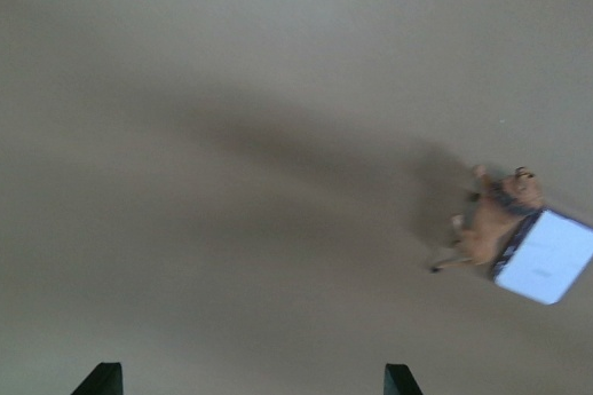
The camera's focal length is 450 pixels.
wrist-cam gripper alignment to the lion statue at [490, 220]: Right 181 mm, up 33 mm.
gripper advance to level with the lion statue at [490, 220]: 204 mm.
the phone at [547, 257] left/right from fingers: Right 255 mm.
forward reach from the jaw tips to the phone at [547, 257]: 245 mm.
